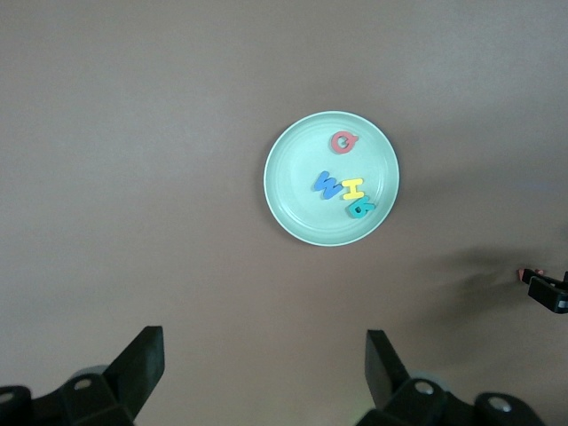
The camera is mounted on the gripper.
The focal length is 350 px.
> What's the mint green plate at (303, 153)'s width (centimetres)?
The mint green plate at (303, 153): about 20 centimetres.
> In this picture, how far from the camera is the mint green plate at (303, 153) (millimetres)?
Roughly 517 millimetres.
